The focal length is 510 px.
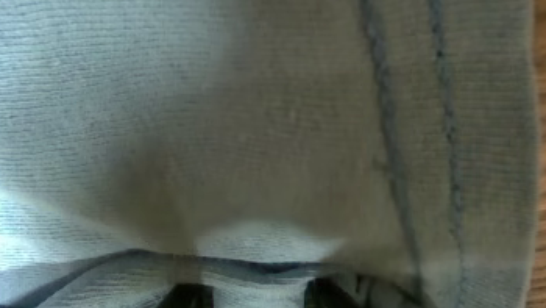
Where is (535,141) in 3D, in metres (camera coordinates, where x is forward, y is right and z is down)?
(0.079, 0.040, -0.002)

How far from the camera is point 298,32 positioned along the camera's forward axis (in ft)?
0.220

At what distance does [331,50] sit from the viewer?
69 mm

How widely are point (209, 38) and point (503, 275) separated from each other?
6.6 cm

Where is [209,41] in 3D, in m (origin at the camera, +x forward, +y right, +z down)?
(0.067, -0.009, -0.015)

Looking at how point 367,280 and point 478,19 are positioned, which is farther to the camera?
point 367,280

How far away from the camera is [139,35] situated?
6.6 centimetres

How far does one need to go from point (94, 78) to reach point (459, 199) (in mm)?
59

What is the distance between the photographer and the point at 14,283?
0.096 m

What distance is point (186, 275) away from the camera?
92 millimetres

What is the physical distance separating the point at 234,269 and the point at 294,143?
0.030 m

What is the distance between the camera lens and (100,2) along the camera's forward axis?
0.064m

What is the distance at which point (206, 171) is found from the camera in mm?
78

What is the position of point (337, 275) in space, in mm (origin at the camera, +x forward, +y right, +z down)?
(93, 12, 22)

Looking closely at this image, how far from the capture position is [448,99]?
0.073 metres

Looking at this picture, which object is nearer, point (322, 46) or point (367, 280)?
point (322, 46)

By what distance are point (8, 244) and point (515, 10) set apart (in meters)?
0.088

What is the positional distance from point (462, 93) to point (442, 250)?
0.029 meters

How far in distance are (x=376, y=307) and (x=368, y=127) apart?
4.0 cm

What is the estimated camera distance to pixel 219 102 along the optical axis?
0.238ft

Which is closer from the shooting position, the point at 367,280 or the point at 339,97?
the point at 339,97
